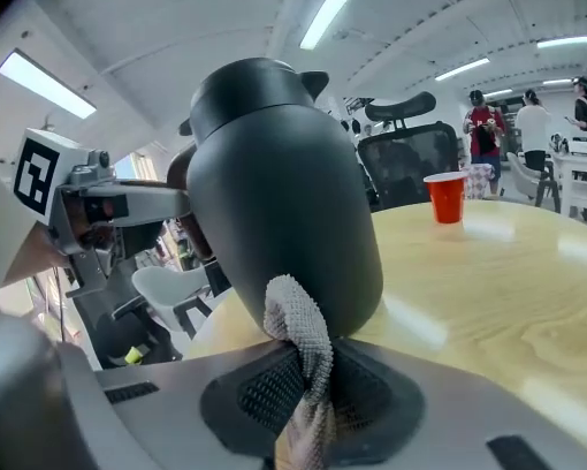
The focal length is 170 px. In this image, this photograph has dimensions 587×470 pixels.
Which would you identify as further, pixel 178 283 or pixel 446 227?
pixel 178 283

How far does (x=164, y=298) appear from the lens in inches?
27.89

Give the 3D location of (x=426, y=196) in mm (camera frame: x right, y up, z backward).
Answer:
(643, 202, -697)

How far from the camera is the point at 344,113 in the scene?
3.077m

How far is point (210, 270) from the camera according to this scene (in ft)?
3.451

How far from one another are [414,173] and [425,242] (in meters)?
0.728

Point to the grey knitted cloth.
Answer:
[303,336]

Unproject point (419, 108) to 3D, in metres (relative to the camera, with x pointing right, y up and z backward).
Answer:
(0.568, 0.615, -0.595)

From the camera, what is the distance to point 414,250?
0.630ft

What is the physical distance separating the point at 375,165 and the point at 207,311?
38.96 inches

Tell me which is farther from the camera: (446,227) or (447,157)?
(447,157)

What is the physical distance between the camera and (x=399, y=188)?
75.0cm

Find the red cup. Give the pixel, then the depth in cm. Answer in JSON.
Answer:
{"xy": [448, 198], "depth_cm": 20.1}

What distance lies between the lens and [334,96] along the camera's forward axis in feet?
9.790

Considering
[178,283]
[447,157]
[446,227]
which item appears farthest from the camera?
[178,283]

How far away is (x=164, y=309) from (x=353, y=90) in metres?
4.632

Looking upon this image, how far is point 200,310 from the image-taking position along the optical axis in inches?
22.60

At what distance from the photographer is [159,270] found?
0.798m

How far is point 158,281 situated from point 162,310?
0.248 metres
